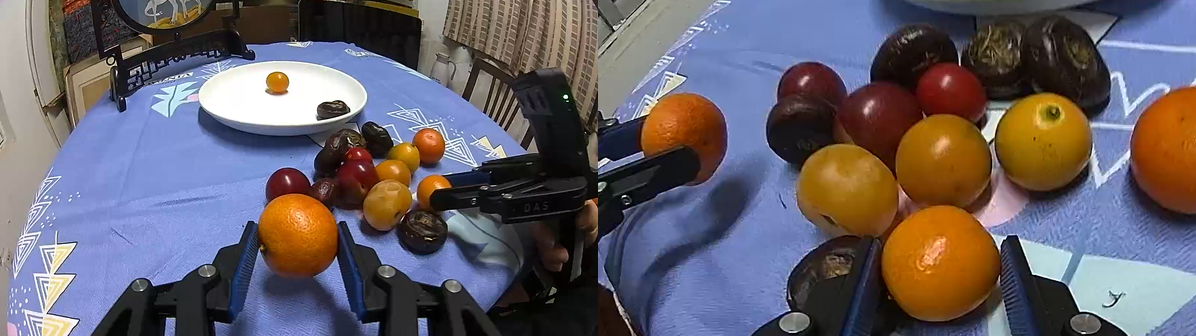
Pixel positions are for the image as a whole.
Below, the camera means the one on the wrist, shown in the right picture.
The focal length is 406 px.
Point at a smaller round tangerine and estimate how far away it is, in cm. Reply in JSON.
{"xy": [941, 263], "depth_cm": 10.7}
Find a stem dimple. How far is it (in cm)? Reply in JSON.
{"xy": [1052, 114], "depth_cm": 13.4}
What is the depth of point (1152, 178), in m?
0.119
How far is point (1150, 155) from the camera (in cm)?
11.9
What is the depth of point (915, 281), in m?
0.107
